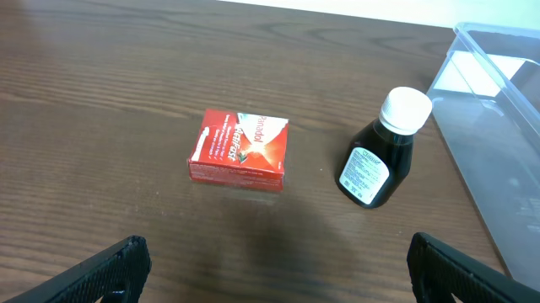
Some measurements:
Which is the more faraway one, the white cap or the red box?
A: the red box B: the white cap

A

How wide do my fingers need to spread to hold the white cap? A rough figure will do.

3 centimeters

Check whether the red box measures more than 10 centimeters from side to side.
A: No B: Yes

A

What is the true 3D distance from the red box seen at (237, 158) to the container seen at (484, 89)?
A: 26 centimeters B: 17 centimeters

A

